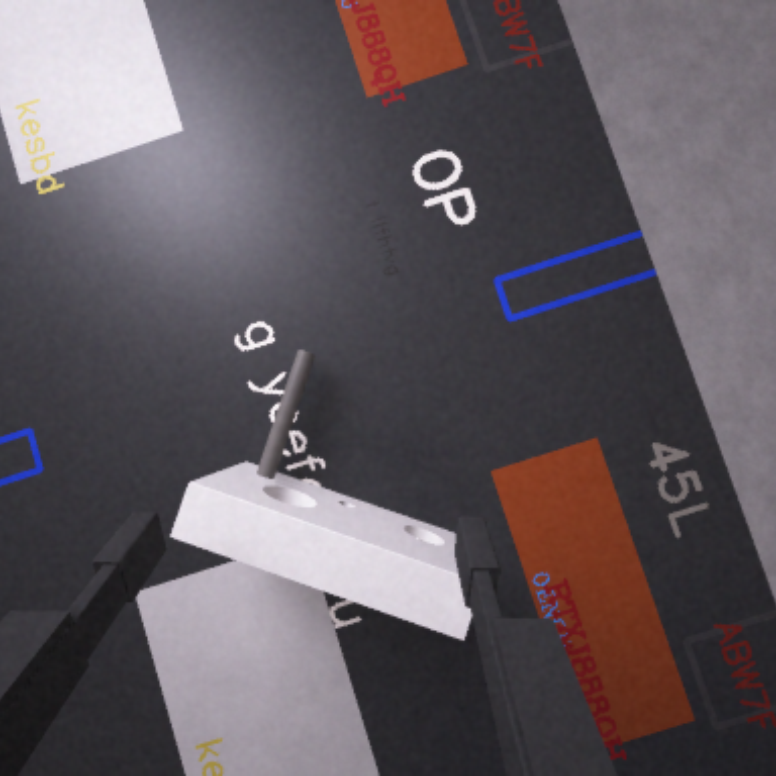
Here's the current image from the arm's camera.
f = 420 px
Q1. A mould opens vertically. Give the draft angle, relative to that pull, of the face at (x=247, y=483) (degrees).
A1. 0

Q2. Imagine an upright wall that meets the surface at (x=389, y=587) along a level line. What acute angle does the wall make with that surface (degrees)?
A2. 90

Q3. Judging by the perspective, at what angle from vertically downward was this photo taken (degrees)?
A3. 3

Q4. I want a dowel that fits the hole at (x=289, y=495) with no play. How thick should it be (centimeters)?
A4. 2.5

